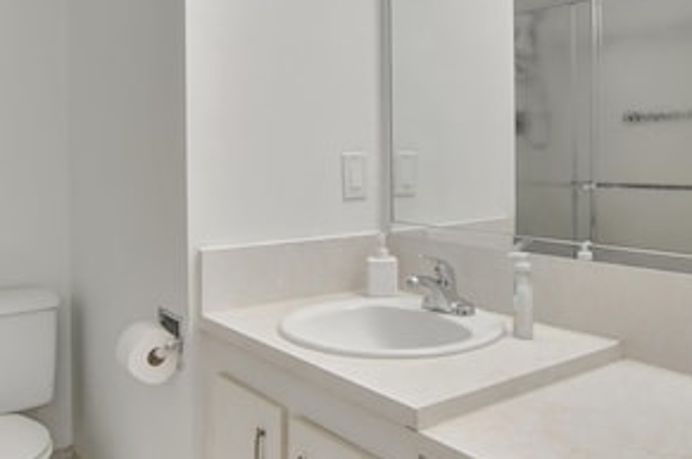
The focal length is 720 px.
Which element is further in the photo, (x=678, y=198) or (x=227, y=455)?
(x=227, y=455)

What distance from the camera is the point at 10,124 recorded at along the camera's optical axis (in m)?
2.54

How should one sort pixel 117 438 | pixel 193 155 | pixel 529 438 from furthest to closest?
pixel 117 438 → pixel 193 155 → pixel 529 438

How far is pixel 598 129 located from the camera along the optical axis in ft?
5.03

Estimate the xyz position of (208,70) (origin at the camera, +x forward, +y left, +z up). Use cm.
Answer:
(175, 33, 39)

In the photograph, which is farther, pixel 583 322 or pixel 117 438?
pixel 117 438

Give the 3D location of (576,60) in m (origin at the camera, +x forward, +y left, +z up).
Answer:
(1.55, -0.52, 0.38)

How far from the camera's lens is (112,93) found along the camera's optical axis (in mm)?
2203

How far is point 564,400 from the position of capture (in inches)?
50.0

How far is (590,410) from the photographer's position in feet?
4.01

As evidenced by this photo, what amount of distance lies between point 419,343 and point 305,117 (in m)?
0.66

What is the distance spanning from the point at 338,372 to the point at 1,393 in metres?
1.48

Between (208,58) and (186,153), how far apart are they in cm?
24

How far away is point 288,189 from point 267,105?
23 centimetres

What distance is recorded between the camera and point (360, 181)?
6.70ft

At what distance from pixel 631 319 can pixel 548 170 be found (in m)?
0.39

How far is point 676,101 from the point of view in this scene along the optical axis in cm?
137

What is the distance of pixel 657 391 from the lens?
1303mm

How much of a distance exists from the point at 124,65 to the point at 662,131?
1482 millimetres

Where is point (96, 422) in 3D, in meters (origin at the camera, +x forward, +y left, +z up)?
(2.52, 0.80, -0.61)

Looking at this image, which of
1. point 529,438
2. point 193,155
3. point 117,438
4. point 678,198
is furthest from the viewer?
point 117,438

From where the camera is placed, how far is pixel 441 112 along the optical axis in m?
1.90

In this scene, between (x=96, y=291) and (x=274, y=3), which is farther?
(x=96, y=291)
